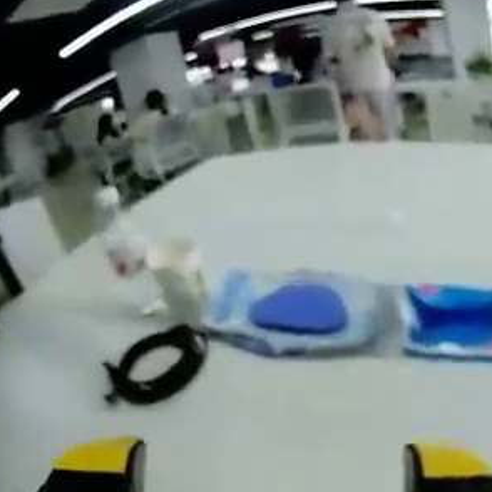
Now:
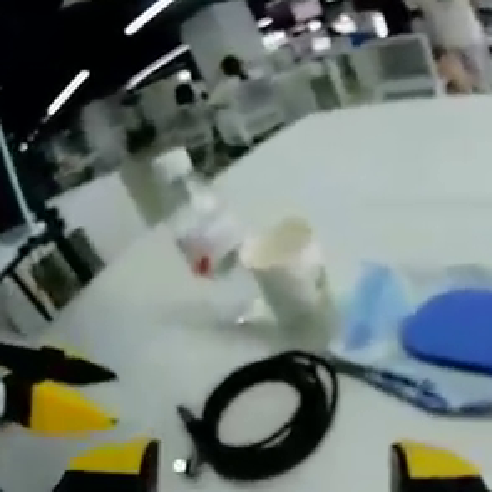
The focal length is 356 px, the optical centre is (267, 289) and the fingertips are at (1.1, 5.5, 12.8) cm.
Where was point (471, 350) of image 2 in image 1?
[295, 320]
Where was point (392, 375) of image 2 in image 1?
[240, 335]
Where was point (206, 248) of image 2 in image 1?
[125, 255]
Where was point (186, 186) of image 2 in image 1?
[115, 213]
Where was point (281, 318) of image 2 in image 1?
[173, 305]
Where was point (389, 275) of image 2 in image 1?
[247, 277]
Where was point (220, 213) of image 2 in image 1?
[135, 233]
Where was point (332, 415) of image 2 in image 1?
[203, 362]
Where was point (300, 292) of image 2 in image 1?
[184, 285]
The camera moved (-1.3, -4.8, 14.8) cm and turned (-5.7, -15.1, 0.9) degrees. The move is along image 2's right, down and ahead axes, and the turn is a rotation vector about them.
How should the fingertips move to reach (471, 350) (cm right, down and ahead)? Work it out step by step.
In image 1: (295, 320)
Lens distortion: too large to triangulate
Estimated depth ≈ 21.3 cm
Right of the camera ≈ 13.9 cm
Down from the camera ≈ 4.2 cm
From the fingertips = (right, down, depth) − fingertips = (13.9, 4.2, 21.3) − (1.1, 5.5, 12.8) = (12.8, -1.3, 8.5) cm
Between the fingers? no
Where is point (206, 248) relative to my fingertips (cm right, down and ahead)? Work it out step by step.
In image 1: (125, 255)
Lens distortion: small
Without the rotation = (125, 255) rotated by (5.7, 15.1, -0.9) degrees = (224, 223)
Shift in y = 223 − 248 = -25 px
Pixels from centre = 223 − 289 = -66 px
Depth = (focal length × move down − pixels from centre × move ahead) ÷ shift = (356 × (-4.8) − (-66) × 14.8) ÷ (-25) = (-1708.8 − (-976.8)) ÷ (-25) = -732 ÷ (-25) = 29.3 cm
Right of the camera = (x − centre x) × depth ÷ focal length = (206 − 267) × 29.3 ÷ 356 = -5.0 cm
Down from the camera = (y − centre y) × depth ÷ focal length = (248 − 289) × 29.3 ÷ 356 = -3.4 cm
From the fingertips = (right, down, depth) − fingertips = (-5.0, -3.4, 29.3) − (1.1, 5.5, 12.8) = (-6.1, -8.9, 16.5) cm
Between the fingers? no
